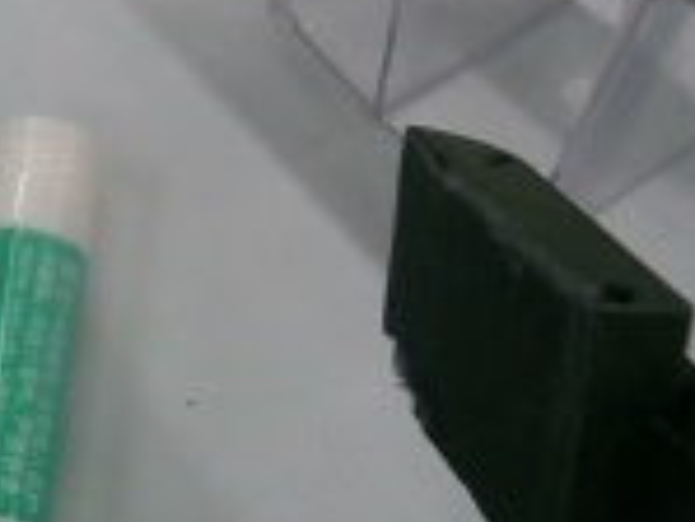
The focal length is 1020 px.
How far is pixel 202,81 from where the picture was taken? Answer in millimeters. 226 mm
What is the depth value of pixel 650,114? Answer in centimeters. 15.2 cm
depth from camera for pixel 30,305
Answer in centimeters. 17.4 cm
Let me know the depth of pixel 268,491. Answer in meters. 0.190 m
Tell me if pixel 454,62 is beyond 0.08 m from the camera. Yes
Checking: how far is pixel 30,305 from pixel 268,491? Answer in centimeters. 5.5 cm
